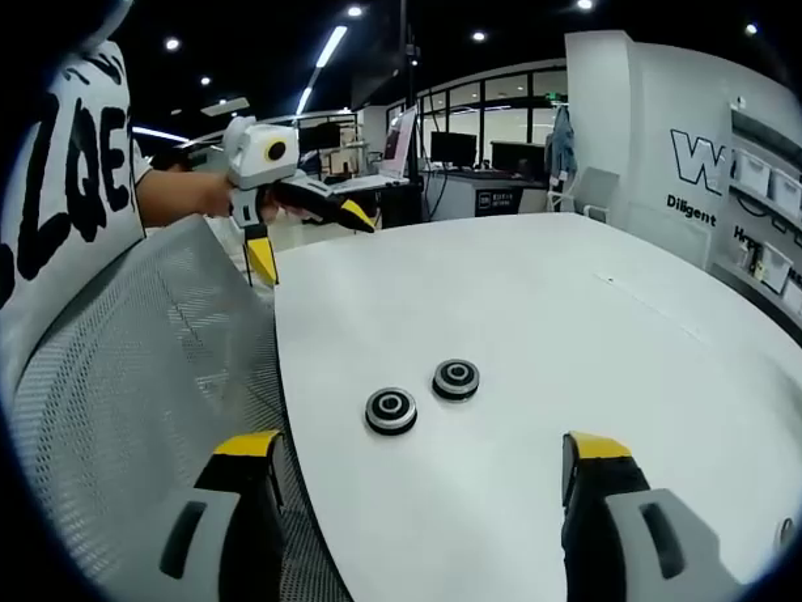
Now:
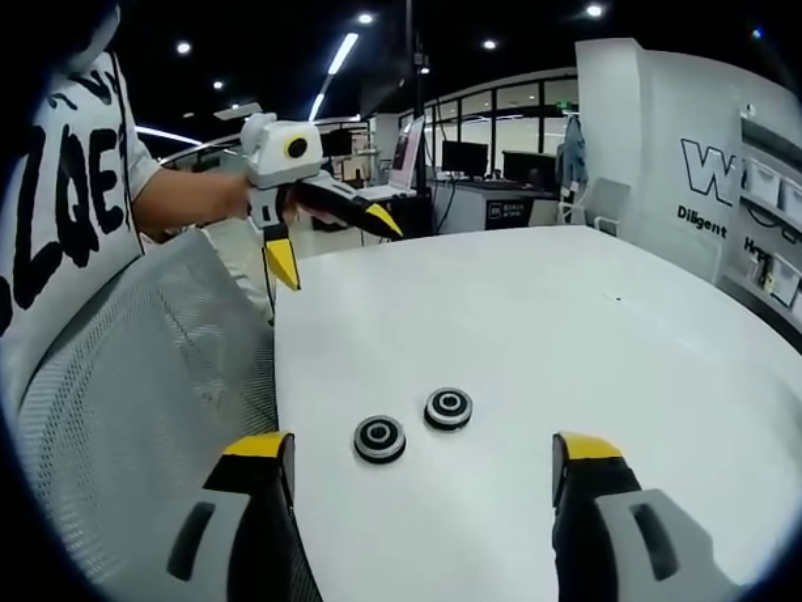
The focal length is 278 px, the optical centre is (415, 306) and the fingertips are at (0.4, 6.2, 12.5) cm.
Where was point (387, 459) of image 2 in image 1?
[399, 430]
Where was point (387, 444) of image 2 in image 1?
[399, 414]
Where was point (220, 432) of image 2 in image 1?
[224, 420]
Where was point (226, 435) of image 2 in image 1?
[231, 421]
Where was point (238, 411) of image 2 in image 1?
[242, 401]
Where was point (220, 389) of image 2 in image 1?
[224, 378]
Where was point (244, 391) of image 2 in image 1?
[246, 382]
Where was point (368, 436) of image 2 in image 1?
[380, 407]
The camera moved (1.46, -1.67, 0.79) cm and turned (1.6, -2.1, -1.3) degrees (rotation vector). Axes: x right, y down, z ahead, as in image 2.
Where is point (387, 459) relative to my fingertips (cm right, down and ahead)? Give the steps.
Match in image 1: (399, 430)
Lens distortion: too large to triangulate
Depth by eye ~ 19.8 cm
Right of the camera ~ -2.2 cm
Down from the camera ~ 12.3 cm
From the fingertips = (right, down, depth) - fingertips = (-2.2, 12.3, 19.8) - (0.4, 6.2, 12.5) = (-2.6, 6.1, 7.3) cm
Would closing now pinch that exact spot? no
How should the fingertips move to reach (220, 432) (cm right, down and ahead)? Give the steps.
Match in image 1: (224, 420)
Lens distortion: too large to triangulate
Depth by eye ~ 19.1 cm
Right of the camera ~ -18.2 cm
Down from the camera ~ 11.7 cm
From the fingertips = (right, down, depth) - fingertips = (-18.2, 11.7, 19.1) - (0.4, 6.2, 12.5) = (-18.6, 5.5, 6.6) cm
Would closing now pinch that exact spot? no
